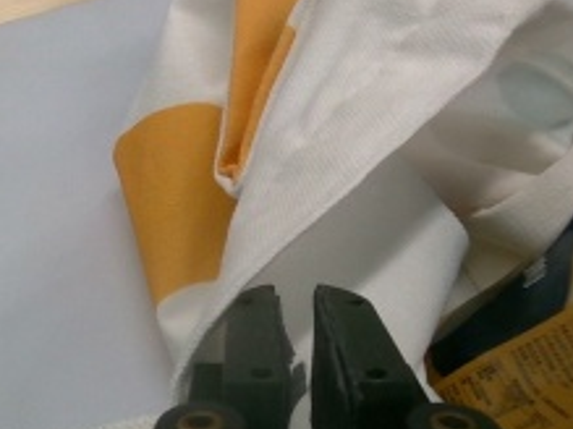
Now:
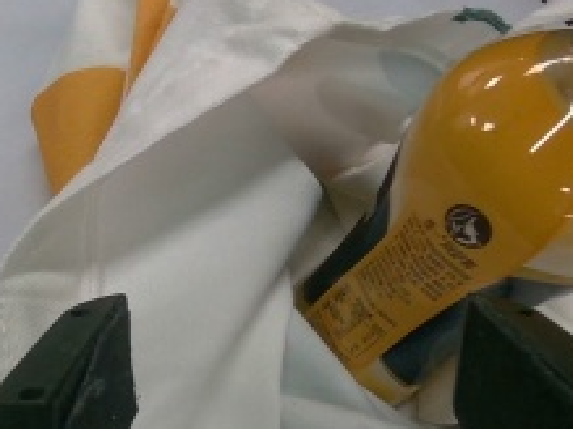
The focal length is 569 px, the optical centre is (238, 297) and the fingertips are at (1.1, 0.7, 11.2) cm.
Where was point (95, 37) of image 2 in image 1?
[183, 70]
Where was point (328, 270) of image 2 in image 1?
[467, 338]
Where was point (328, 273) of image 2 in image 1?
[468, 342]
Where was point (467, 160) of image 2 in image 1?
out of view
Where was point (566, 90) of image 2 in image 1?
out of view
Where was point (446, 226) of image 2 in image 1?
out of view
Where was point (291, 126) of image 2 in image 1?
[420, 162]
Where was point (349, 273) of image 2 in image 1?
[501, 347]
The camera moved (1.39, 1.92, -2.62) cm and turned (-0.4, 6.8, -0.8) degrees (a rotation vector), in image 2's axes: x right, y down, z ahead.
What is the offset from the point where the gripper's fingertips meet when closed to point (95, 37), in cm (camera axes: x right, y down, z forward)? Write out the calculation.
In image 1: (183, 70)
Lens distortion: small
With the camera's turn undone = (183, 70) rotated by (0.4, -6.8, 0.8) degrees = (117, 60)
Disparity in y = 60 - 37 = 23 px
Pixels from centre = 60 - 297 = -237 px
Depth = (focal length * move down - pixels from centre * move ahead) / disparity = (569 * 1.92 - (-237) * (-2.62)) / 23 = (1092.48 - 620.94) / 23 = 471.54 / 23 = 20.5 cm
Right of the camera = (x - centre x) * depth / focal length = (95 - 238) * 20.5 / 569 = -5.2 cm
Down from the camera = (y - centre y) * depth / focal length = (37 - 297) * 20.5 / 569 = -9.4 cm
Offset = (right, down, depth) - fingertips = (-5.2, -9.4, 20.5) - (1.1, 0.7, 11.2) = (-6.3, -10.1, 9.3) cm
Is that point where the fingertips would close? no
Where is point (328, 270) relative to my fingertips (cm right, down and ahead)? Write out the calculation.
In image 1: (467, 338)
Lens distortion: small
With the camera's turn undone = (467, 338) rotated by (0.4, -6.8, 0.8) degrees = (391, 335)
Disparity in y = 335 - 270 = 65 px
Pixels from centre = 335 - 297 = 38 px
Depth = (focal length * move down - pixels from centre * move ahead) / disparity = (569 * 1.92 - 38 * (-2.62)) / 65 = (1092.48 - (-99.56)) / 65 = 1192.04 / 65 = 18.3 cm
Right of the camera = (x - centre x) * depth / focal length = (328 - 238) * 18.3 / 569 = 2.9 cm
Down from the camera = (y - centre y) * depth / focal length = (270 - 297) * 18.3 / 569 = -0.9 cm
Offset = (right, down, depth) - fingertips = (2.9, -0.9, 18.3) - (1.1, 0.7, 11.2) = (1.8, -1.6, 7.1) cm
Is that point where the fingertips would close? no
